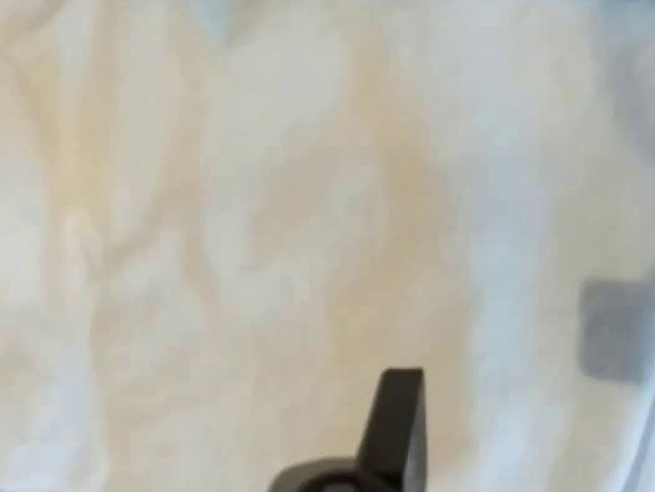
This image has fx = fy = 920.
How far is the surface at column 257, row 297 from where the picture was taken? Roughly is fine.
23 centimeters
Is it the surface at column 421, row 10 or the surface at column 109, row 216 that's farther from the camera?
the surface at column 109, row 216
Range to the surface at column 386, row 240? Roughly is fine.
21 centimeters
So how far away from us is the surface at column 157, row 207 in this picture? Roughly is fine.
24 centimeters
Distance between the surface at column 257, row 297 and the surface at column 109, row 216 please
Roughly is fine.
4 centimeters
